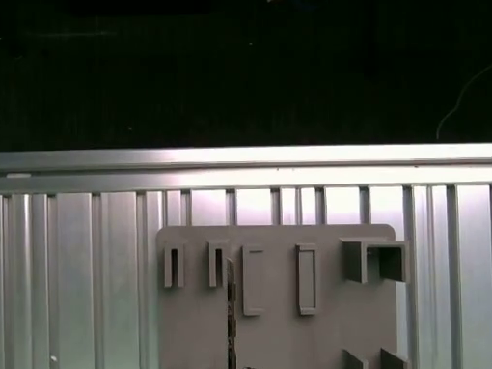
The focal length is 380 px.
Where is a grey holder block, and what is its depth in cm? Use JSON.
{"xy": [365, 254], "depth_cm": 29.5}
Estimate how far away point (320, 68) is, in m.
1.156
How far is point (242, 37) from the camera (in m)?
1.154
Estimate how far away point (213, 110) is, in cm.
114.7
